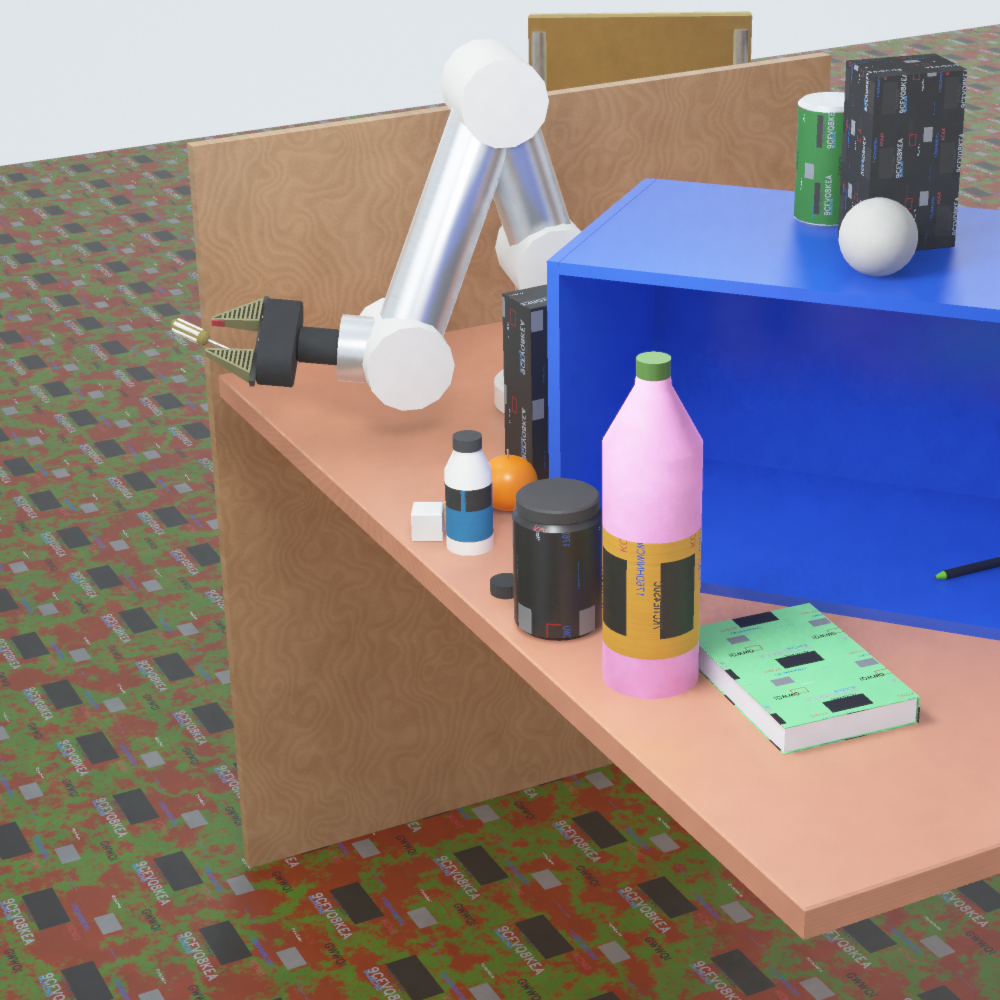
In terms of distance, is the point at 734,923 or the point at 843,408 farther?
the point at 734,923

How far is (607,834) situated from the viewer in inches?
120.69

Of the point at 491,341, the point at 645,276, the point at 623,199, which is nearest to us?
the point at 645,276

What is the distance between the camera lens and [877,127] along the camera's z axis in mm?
2001

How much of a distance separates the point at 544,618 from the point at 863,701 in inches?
12.65

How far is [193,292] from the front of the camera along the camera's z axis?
526.1 centimetres

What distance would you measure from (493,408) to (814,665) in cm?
75.4

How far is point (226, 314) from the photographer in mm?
2481

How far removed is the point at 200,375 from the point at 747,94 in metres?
2.102

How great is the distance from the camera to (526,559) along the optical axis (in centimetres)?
202.3

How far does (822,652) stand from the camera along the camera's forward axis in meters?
1.964

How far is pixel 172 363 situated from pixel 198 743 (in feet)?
5.479

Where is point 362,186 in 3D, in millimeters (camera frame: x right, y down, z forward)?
(-172, -392, 2703)

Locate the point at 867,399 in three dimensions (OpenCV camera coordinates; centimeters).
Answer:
(39.2, -10.7, 230.8)

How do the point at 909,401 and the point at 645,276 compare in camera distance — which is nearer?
the point at 645,276

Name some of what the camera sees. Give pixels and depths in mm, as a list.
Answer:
- screwdriver [192,332]: 2457 mm
- bottle [651,539]: 1881 mm

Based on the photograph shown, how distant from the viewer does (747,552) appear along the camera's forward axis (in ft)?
7.183

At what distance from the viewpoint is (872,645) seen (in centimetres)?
203.0
